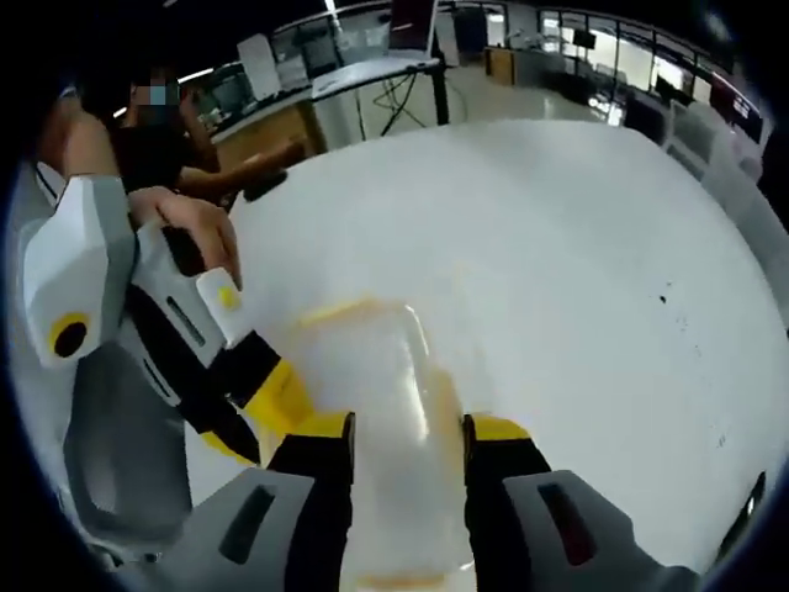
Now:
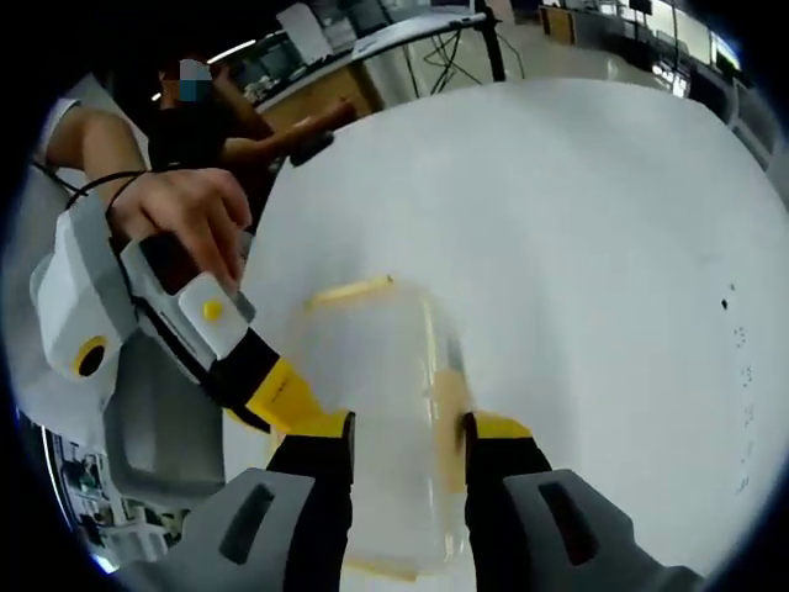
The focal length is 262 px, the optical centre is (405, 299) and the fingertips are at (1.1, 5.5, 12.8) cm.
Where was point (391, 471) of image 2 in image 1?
[389, 477]
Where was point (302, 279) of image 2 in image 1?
[268, 305]
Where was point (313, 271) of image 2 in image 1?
[279, 298]
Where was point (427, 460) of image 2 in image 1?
[426, 462]
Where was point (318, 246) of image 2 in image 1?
[283, 274]
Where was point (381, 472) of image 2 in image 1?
[379, 480]
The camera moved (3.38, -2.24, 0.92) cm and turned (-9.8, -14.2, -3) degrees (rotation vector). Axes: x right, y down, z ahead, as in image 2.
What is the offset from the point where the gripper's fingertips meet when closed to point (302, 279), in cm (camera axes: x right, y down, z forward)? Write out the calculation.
Match in image 1: (268, 305)
Lens distortion: too large to triangulate
Estimated depth ≈ 28.4 cm
Right of the camera ≈ -11.8 cm
Down from the camera ≈ -2.4 cm
From the fingertips = (right, down, depth) − fingertips = (-11.8, -2.4, 28.4) − (1.1, 5.5, 12.8) = (-12.9, -7.9, 15.6) cm
Would closing now pinch that exact spot? no
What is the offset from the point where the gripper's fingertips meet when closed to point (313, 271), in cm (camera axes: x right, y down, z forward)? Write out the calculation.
Match in image 1: (279, 298)
Lens distortion: too large to triangulate
Estimated depth ≈ 28.3 cm
Right of the camera ≈ -10.4 cm
Down from the camera ≈ -3.2 cm
From the fingertips = (right, down, depth) − fingertips = (-10.4, -3.2, 28.3) − (1.1, 5.5, 12.8) = (-11.5, -8.7, 15.5) cm
Would closing now pinch that exact spot? no
